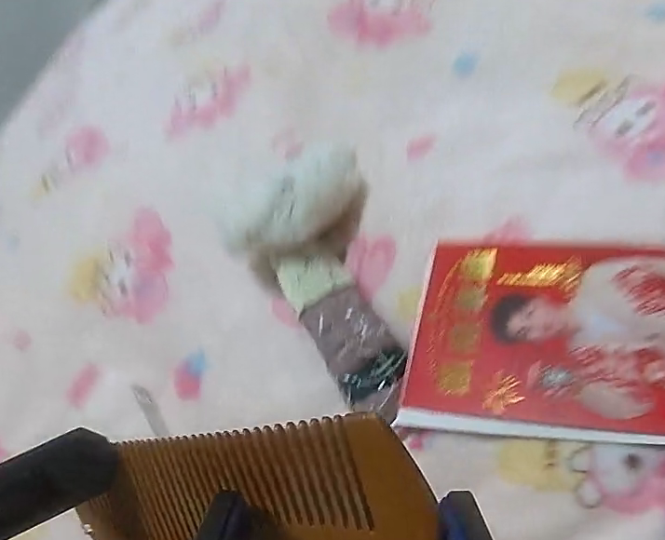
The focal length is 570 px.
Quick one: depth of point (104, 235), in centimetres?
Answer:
about 41.3 centimetres
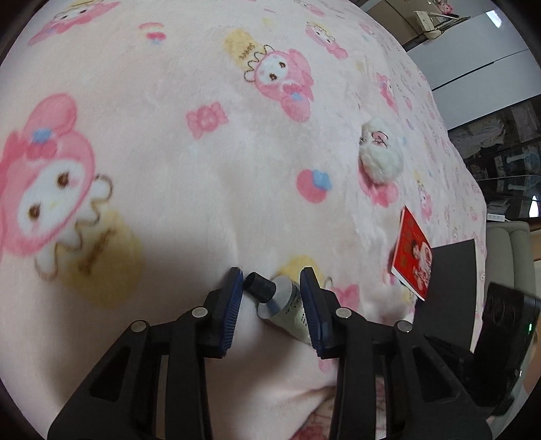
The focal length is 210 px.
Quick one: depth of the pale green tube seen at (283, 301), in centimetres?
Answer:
about 10.5 centimetres
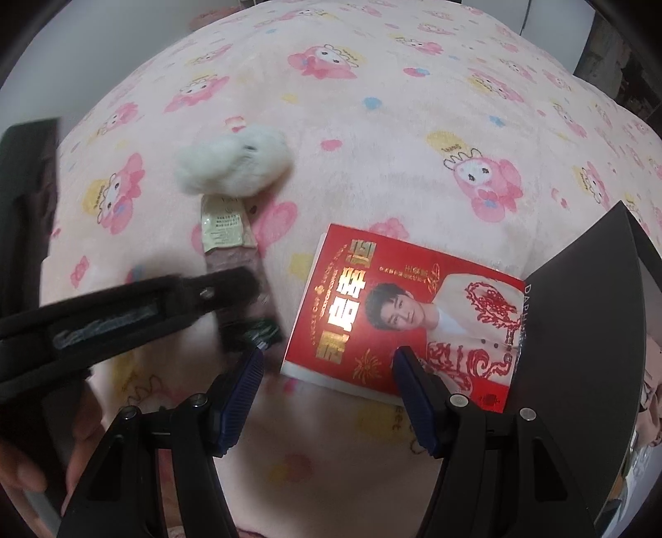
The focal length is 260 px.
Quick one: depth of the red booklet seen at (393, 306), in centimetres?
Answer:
about 13.5 centimetres
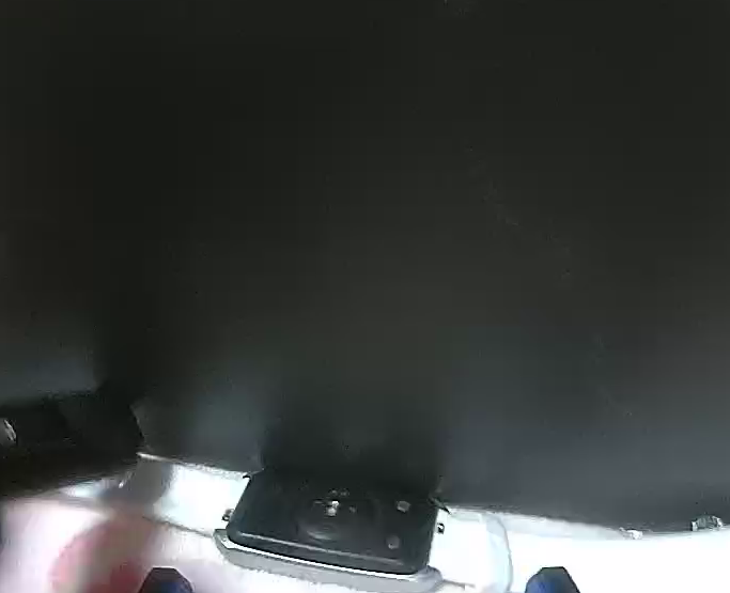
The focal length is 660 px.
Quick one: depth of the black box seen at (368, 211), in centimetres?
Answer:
about 7.4 centimetres
